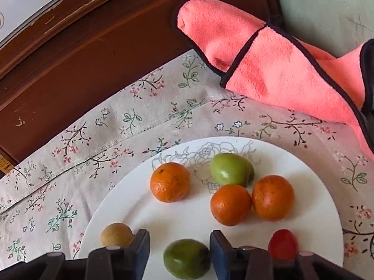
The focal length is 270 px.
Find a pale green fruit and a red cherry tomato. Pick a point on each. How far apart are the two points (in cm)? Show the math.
Pale green fruit: pixel (230, 169), depth ~ 19.7 cm
Red cherry tomato: pixel (281, 243), depth ~ 15.2 cm
Offset in the image plane ~ 5.2 cm
Depth offset = 19.7 - 15.2 = 4.5 cm
Straight-line distance = sqrt(offset in the image plane**2 + depth offset**2) = sqrt(5.2**2 + 4.5**2) = 6.9 cm
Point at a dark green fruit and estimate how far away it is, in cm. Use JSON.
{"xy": [187, 259], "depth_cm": 15.6}
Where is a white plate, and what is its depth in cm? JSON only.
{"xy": [307, 179], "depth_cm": 18.1}
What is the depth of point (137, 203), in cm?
23.9
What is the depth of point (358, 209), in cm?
16.0
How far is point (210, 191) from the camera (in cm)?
22.0
